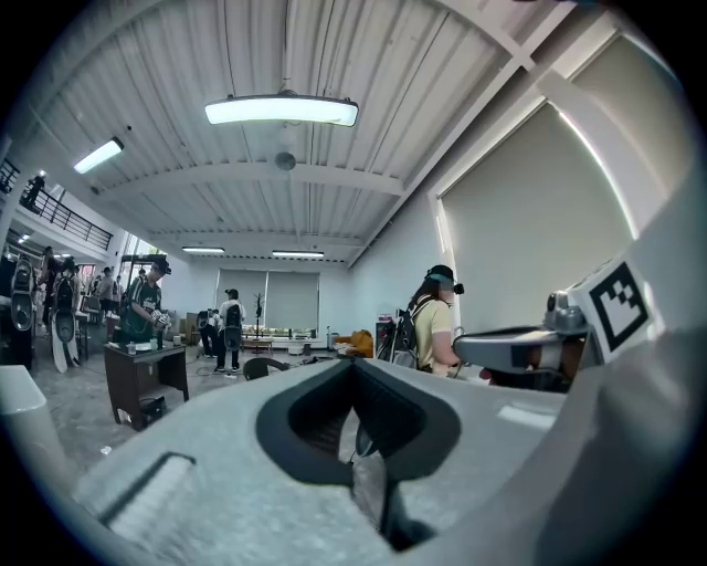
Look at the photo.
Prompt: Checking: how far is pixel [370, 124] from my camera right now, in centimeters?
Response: Approx. 127.5 cm

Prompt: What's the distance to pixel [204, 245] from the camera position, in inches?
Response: Approx. 126.8 in

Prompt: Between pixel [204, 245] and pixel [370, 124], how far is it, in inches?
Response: Approx. 168.4 in

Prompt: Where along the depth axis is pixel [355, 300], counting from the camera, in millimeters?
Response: Approx. 4656 mm

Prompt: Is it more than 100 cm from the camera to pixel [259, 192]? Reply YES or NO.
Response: YES

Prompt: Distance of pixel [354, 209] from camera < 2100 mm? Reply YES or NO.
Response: NO

